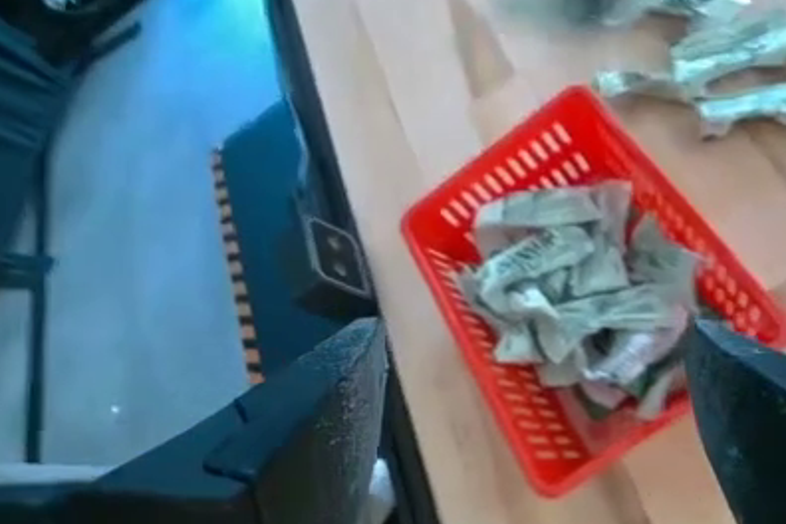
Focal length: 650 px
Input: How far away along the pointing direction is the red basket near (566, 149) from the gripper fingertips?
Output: 8.9 in
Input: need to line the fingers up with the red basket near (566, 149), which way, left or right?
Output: right
